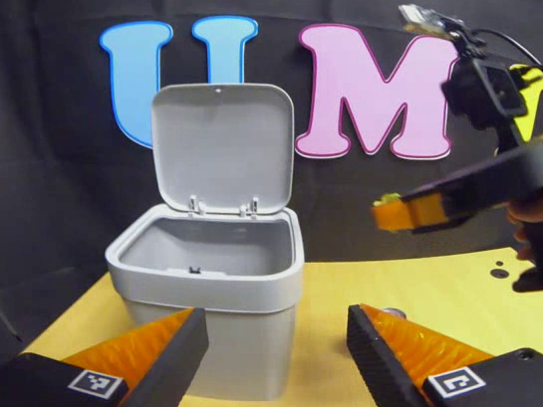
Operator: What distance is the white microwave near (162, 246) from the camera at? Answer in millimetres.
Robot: Not found
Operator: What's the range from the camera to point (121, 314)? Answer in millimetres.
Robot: 571
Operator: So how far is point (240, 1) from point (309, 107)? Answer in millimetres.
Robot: 284
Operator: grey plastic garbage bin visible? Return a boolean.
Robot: True
